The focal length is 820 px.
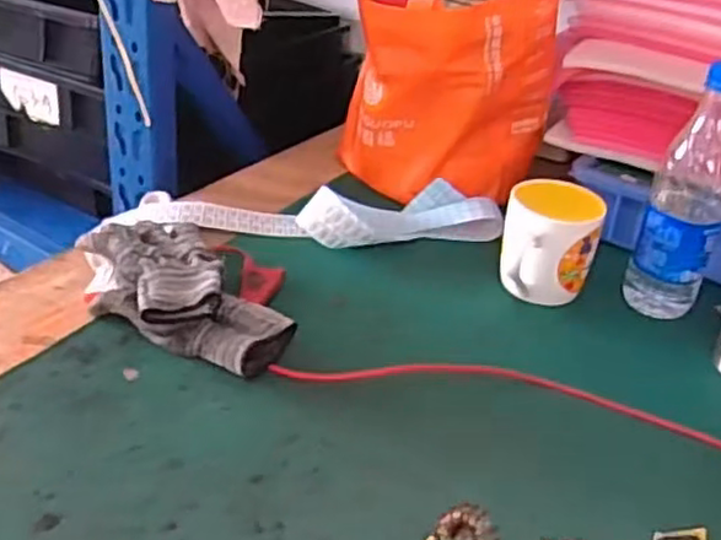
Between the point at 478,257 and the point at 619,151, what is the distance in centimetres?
20.9

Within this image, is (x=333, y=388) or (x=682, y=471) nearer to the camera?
(x=682, y=471)

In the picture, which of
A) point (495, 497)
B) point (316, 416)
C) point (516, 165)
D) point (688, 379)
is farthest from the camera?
point (516, 165)

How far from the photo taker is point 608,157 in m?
0.85

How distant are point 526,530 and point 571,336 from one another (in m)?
0.27

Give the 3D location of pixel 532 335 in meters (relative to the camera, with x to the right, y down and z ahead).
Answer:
(0.158, 0.060, 0.755)

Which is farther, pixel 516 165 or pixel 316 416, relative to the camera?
pixel 516 165

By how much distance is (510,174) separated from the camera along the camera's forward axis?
0.87 m

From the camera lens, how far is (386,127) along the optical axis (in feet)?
2.75

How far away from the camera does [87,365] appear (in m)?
0.61

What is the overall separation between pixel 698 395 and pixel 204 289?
41.8 centimetres

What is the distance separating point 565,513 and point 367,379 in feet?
0.55

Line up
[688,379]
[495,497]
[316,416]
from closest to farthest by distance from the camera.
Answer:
1. [495,497]
2. [316,416]
3. [688,379]

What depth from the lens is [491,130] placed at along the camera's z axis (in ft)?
2.73

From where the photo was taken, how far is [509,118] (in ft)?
2.78

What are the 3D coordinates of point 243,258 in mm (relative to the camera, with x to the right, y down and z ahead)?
(-105, -11, 730)

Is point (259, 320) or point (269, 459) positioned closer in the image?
point (269, 459)

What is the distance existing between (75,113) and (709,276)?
0.73 m

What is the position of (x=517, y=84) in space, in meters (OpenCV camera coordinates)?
(0.158, -0.188, 0.818)

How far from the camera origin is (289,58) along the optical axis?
4.357ft

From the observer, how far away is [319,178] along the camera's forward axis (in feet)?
3.00

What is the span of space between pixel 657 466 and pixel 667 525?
0.04 meters

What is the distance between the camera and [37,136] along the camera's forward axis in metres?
1.06
